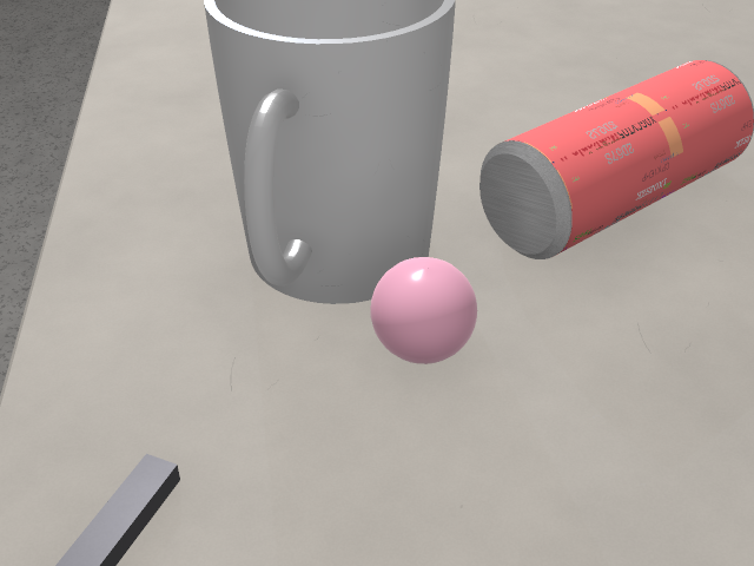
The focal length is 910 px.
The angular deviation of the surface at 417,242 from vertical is 4 degrees.
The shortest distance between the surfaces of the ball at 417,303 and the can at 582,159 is 50 millimeters.
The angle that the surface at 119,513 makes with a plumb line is 90 degrees.
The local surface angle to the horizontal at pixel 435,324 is 65 degrees.
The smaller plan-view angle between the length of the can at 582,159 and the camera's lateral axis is 38 degrees.
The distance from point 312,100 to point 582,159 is 121 millimeters.
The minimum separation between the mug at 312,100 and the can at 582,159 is 21 millimeters.
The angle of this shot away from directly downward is 52 degrees.
